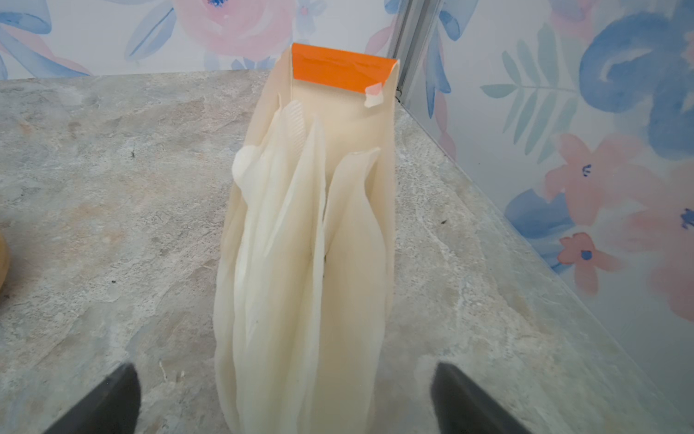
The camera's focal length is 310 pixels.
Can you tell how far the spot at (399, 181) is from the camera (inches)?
12.0 in
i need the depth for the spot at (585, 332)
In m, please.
0.243 m
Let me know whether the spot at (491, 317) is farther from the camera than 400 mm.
Nope
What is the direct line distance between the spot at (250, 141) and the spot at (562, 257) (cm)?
32.1 cm
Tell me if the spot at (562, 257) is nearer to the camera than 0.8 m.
Yep
